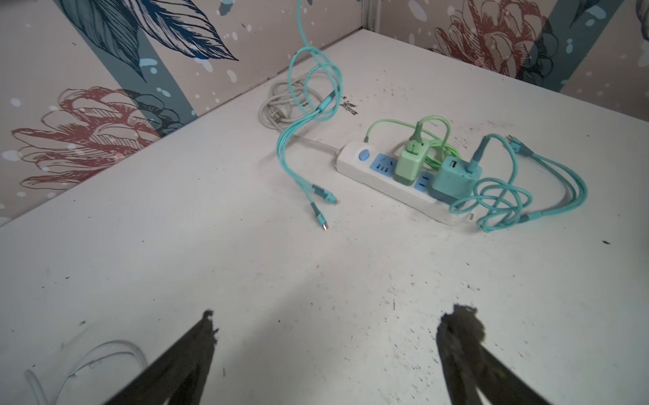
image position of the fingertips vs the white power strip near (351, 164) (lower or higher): Lower
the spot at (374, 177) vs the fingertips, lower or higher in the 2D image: Higher
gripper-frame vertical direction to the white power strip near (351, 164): Down
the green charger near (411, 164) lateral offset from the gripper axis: 110 millimetres right
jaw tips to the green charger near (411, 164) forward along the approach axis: 201 millimetres
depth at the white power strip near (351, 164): 339 millimetres
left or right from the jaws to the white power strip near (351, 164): Right
